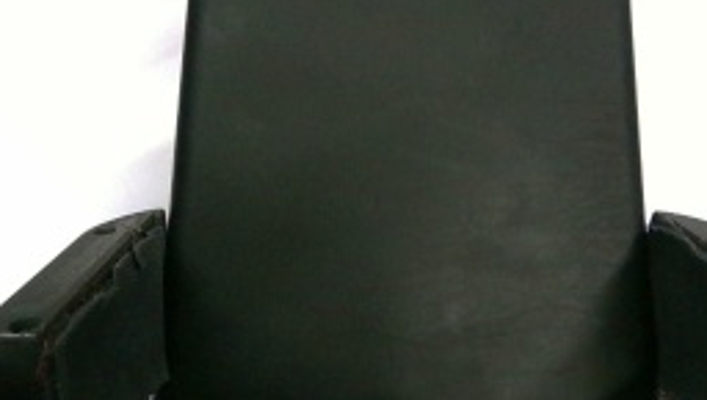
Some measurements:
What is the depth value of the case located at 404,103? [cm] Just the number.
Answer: 10.0
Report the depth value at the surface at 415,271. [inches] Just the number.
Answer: 3.7
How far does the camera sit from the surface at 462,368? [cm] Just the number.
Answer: 9.1
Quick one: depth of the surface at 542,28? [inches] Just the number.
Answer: 4.0
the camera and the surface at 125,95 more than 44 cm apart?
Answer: no
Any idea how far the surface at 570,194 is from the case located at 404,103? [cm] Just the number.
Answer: 3.1
